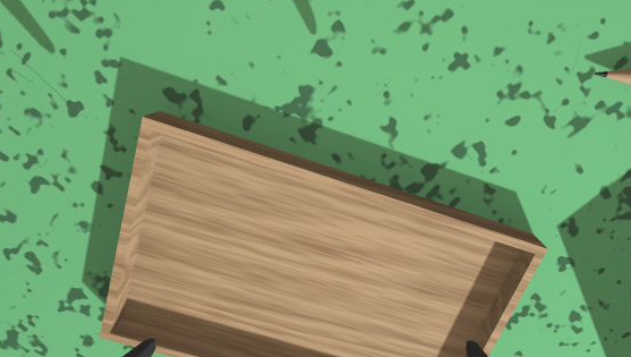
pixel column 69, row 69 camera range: 0.155 metres
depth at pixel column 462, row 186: 0.156 metres
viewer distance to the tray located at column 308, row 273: 0.172 metres
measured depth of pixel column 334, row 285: 0.173 metres
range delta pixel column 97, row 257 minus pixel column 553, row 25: 0.050 metres
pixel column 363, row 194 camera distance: 0.147 metres
